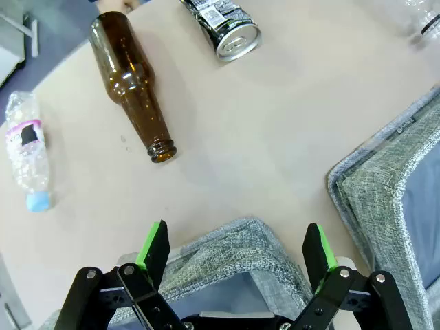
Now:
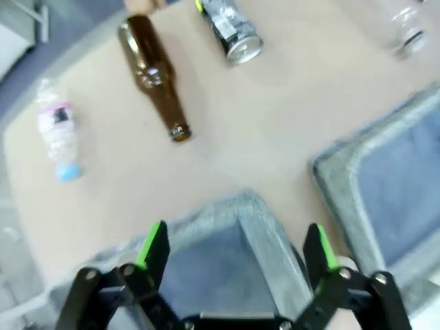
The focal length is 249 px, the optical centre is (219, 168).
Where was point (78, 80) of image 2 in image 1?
[49, 93]
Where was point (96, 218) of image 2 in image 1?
[75, 253]
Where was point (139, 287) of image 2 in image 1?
on the gripper
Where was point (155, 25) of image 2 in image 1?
[130, 22]
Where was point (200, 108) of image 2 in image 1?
[187, 118]
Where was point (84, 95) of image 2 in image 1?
[56, 109]
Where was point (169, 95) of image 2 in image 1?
[148, 103]
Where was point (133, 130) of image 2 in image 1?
[109, 148]
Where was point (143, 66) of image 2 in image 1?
[115, 70]
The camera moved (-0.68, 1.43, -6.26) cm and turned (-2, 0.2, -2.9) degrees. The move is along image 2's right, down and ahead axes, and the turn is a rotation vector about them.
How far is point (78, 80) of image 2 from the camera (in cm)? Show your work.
Same point in image 1: (49, 93)
Lens distortion: too large to triangulate
Estimated depth: about 34.8 cm
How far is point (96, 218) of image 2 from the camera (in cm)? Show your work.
Same point in image 1: (75, 253)
Lens distortion: too large to triangulate
Estimated depth: about 33.1 cm
